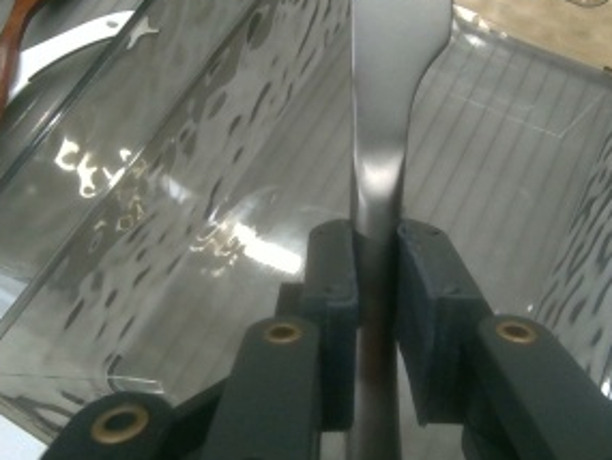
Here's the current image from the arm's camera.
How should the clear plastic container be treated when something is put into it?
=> Lower the item in gently so the plastic isn't scratched or cracked.
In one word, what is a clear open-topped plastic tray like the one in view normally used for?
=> Storage
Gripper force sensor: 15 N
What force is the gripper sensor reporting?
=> The gripper force sensor reports 15 N.
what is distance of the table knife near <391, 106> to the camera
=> Roughly 3.3 inches.
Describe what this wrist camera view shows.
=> A dark two-fingered gripper is holding a shiny metal utensil that looks like a table knife. Beneath it is a clear plastic container with patterned sides, resting on a striped surface. Parts of a white curved item and a reddish-brown item show at the upper left.
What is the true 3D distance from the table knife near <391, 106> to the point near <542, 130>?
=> Roughly 7.2 inches.
